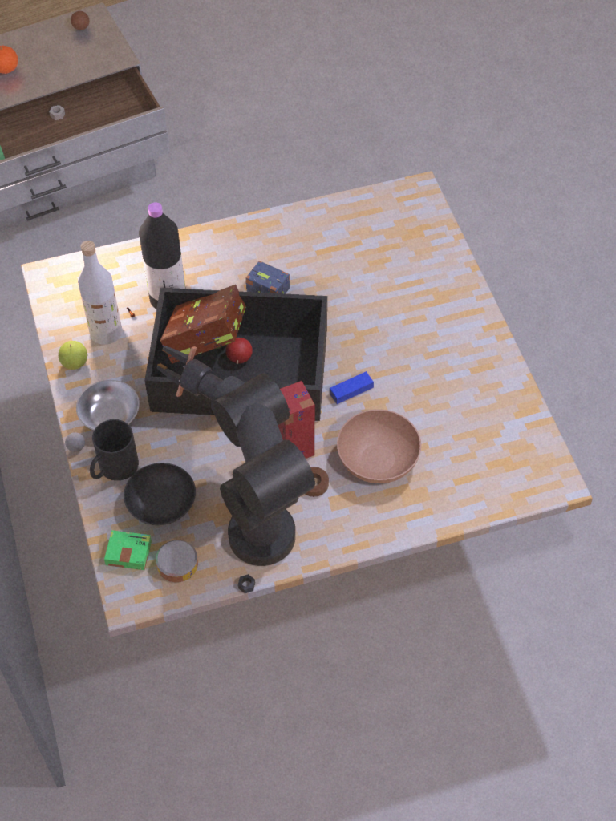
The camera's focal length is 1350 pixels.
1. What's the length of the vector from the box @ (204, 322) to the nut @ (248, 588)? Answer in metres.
0.58 metres
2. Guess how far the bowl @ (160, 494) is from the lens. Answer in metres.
2.88 metres
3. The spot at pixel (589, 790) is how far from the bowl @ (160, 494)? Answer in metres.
1.30 metres
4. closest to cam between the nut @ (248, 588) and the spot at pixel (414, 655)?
The nut @ (248, 588)
